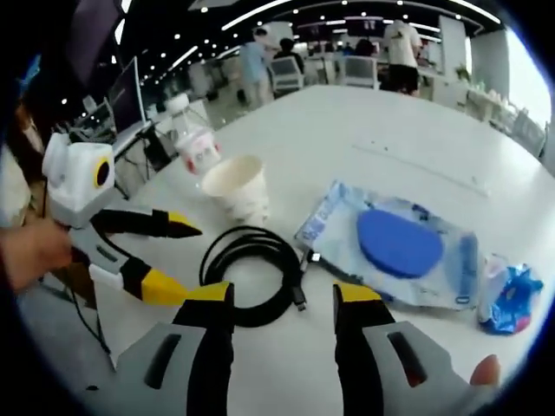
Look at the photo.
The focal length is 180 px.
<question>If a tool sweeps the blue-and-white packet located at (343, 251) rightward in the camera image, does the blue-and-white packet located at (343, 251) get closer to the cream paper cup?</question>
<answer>No.</answer>
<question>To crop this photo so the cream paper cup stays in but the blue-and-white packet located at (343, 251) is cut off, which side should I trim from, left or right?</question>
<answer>Right.</answer>
